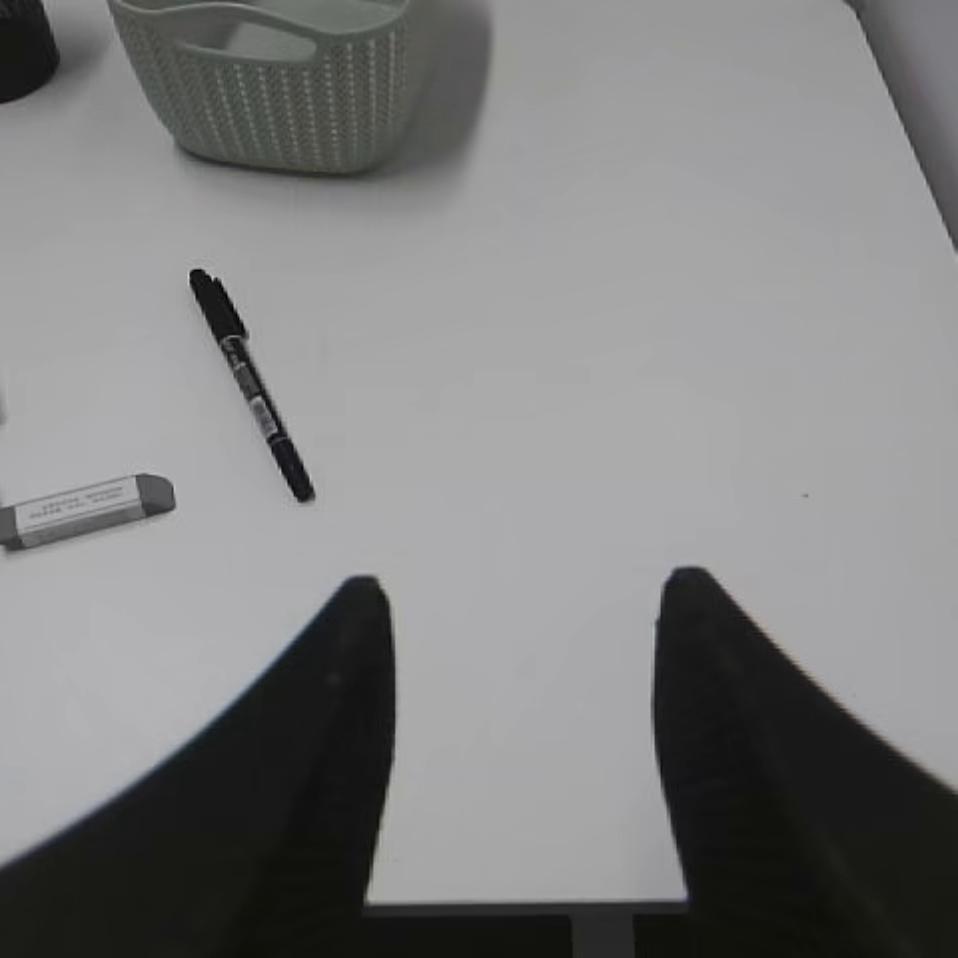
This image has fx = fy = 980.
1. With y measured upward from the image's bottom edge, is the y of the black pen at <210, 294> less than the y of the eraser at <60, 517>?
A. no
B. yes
A
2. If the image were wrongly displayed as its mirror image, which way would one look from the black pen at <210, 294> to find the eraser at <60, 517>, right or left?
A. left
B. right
B
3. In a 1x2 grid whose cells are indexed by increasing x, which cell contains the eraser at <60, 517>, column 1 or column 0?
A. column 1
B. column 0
B
